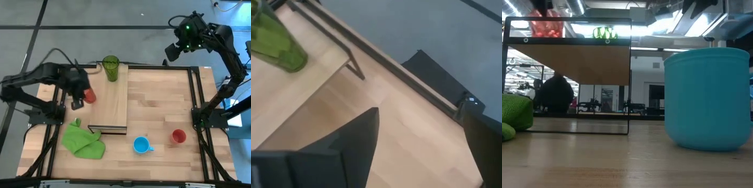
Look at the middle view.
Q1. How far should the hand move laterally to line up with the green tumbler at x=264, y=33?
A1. 22.1 cm left

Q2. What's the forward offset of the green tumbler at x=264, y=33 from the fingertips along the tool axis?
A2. 18.3 cm

